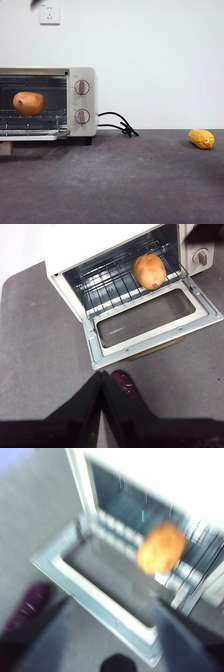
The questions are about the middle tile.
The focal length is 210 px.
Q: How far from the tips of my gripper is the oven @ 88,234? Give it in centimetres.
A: 42.3
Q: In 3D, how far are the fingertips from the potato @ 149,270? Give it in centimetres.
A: 41.2
